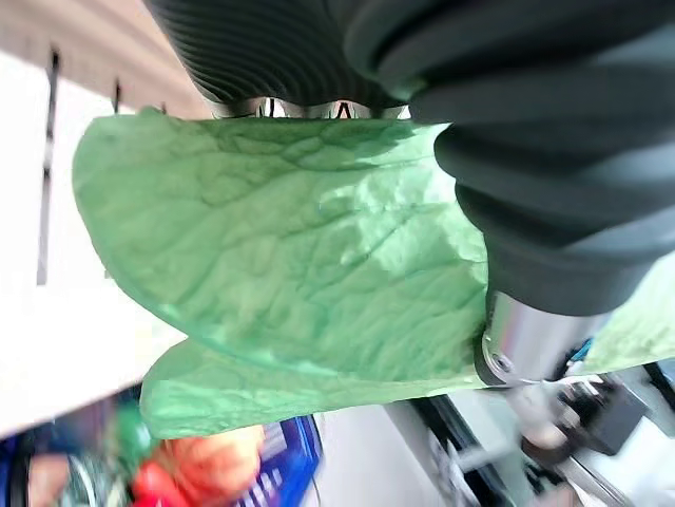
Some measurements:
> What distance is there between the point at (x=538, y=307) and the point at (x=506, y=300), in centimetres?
0.8
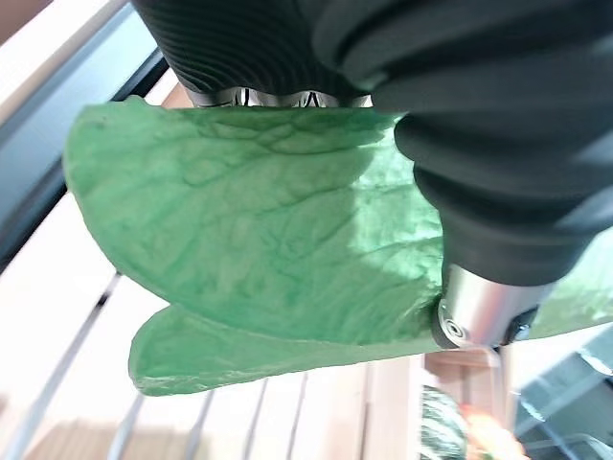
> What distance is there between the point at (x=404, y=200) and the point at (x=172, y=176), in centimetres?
7.3
